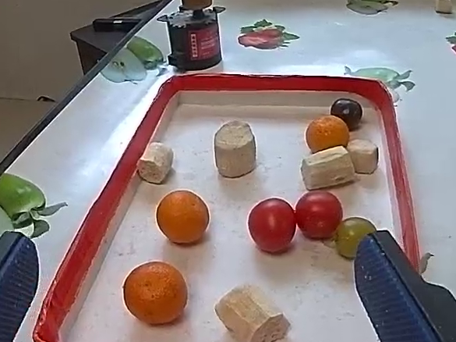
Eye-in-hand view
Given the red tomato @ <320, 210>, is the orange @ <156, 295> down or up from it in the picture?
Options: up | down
down
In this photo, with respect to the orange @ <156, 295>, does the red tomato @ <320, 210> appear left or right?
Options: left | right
right
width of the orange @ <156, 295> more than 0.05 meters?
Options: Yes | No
No
